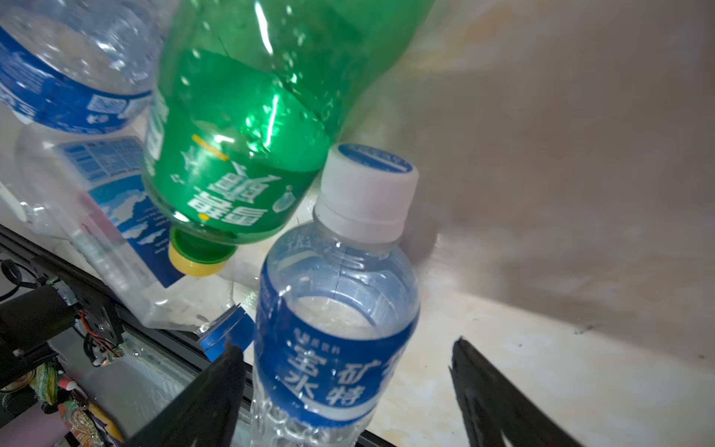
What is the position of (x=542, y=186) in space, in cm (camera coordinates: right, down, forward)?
(7.1, -0.9, 9.1)

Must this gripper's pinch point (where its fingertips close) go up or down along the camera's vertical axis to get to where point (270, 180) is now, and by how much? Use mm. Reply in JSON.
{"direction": "up", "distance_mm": 60}

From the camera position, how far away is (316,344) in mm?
75

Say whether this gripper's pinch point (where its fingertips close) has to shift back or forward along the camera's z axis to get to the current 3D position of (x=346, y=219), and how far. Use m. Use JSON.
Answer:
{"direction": "back", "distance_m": 0.017}

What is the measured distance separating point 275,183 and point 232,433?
81mm

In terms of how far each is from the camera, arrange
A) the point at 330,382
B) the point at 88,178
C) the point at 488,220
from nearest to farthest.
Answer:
1. the point at 330,382
2. the point at 488,220
3. the point at 88,178

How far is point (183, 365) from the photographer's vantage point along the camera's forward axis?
284mm

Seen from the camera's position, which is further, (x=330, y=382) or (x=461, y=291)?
(x=461, y=291)

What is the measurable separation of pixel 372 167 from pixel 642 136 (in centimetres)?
8.3

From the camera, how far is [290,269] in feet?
0.270

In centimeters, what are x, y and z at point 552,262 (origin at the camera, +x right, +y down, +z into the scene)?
(8.0, 1.8, 9.8)

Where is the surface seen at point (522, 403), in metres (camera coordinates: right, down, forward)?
(0.044, 0.045, 0.063)

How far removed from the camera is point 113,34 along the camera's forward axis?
0.098 meters

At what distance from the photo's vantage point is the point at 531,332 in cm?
11.0

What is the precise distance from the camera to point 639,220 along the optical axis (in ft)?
0.272

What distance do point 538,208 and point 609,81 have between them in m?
0.041

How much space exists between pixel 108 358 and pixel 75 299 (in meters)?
0.086

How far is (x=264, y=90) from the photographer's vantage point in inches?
2.65

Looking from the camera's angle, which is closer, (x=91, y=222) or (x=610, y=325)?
(x=610, y=325)

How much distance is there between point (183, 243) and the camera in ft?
0.400

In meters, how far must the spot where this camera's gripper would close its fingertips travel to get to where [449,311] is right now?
0.059

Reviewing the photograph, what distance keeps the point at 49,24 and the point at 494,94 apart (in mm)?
156

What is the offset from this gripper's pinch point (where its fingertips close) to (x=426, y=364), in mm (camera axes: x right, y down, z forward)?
(45, 29, 46)

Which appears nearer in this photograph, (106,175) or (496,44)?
(496,44)

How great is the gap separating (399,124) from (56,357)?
0.920 meters

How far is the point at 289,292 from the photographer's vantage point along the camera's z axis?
0.079 meters

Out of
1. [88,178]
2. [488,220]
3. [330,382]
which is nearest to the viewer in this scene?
[330,382]
